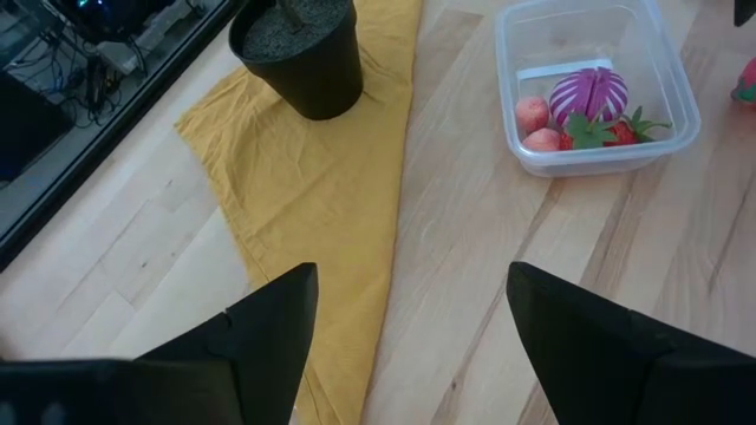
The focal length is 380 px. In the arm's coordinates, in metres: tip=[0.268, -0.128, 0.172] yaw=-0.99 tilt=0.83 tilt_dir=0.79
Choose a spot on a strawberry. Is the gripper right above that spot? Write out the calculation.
Strawberry: at (605, 133)
Going straight down, the gripper lands at: (454, 354)
Offset right in the picture ≈ 0.123 m
Offset up in the picture ≈ 0.143 m
Picture right, in the arm's axes = (cos(yaw), sin(yaw)) = (cos(-0.99), sin(-0.99)) = (0.549, -0.836)
Picture up, in the arm's axes = (-sin(yaw), cos(yaw)) = (0.836, 0.549)
Move = offset right × picture right + offset up × picture up = 0.123 × (0.549, -0.836) + 0.143 × (0.836, 0.549) = (0.187, -0.024) m
New position = tip + move = (0.268, -0.128) + (0.187, -0.024) = (0.455, -0.152) m
Length of the move = √(0.187² + (-0.024)²) = 0.189 m
Lined up (within 0.02 m)? 0.189 ≥ 0.02, so no
